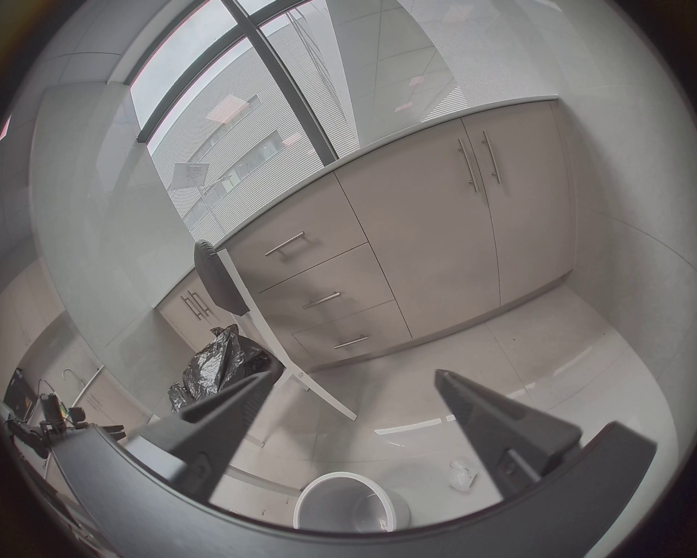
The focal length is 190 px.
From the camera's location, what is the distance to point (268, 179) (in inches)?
35.52

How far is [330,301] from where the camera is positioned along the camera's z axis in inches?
25.65

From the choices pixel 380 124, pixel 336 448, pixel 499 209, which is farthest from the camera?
pixel 380 124

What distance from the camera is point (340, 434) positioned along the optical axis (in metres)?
0.60

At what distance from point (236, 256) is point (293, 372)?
43.3 cm

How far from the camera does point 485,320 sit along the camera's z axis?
28.60 inches

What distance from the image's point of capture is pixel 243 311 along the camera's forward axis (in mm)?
384

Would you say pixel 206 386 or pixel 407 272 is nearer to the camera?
pixel 206 386

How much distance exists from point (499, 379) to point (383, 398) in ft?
1.47

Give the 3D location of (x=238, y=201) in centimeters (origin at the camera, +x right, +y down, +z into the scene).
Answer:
(-65.7, -46.3, 97.4)

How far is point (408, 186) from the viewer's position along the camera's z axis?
446 millimetres

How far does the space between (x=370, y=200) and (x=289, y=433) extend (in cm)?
99.1

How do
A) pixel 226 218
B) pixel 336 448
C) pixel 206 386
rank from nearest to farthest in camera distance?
pixel 206 386
pixel 336 448
pixel 226 218

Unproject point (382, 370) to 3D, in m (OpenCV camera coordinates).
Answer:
(0.155, 0.414, 0.799)

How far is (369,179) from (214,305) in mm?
802

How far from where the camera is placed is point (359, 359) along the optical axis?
2.946ft

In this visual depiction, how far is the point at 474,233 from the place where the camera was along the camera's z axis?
482 millimetres

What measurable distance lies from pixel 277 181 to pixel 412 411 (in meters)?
1.22

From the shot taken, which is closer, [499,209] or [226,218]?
[499,209]

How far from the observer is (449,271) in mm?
552

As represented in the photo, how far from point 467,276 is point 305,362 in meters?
0.78

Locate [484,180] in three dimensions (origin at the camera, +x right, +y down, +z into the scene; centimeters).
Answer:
(37.2, -27.0, 40.5)

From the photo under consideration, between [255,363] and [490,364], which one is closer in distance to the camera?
[255,363]
